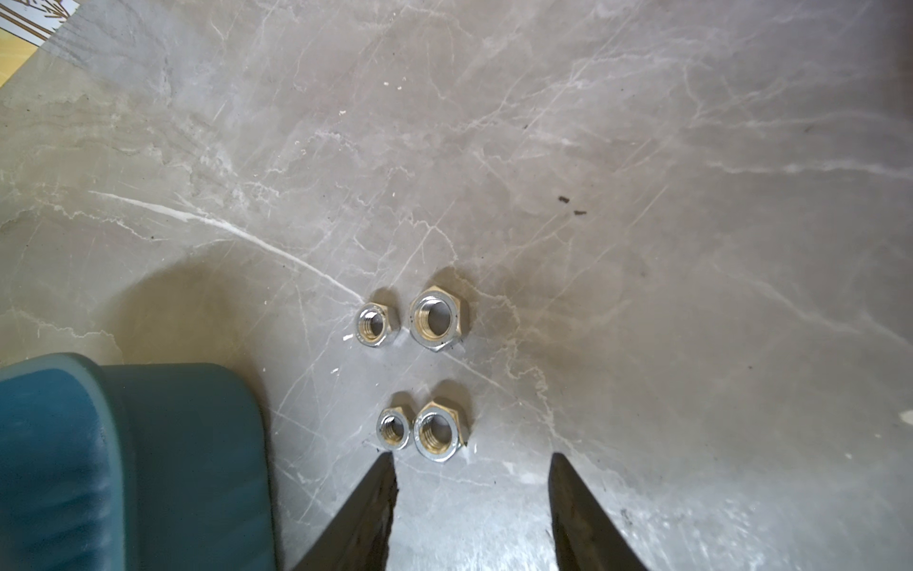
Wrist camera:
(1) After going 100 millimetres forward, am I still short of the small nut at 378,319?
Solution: No
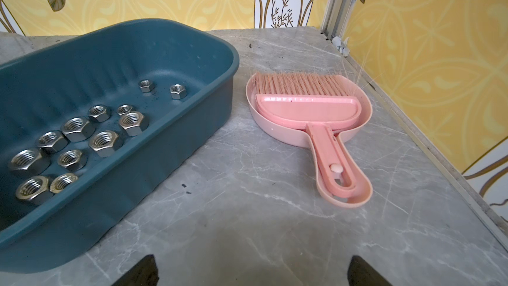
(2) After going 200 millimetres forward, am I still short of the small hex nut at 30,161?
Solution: No
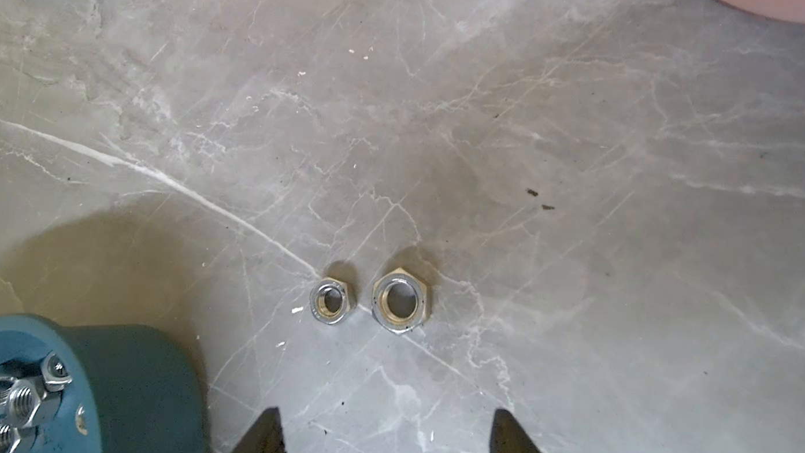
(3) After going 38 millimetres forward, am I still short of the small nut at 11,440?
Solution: Yes
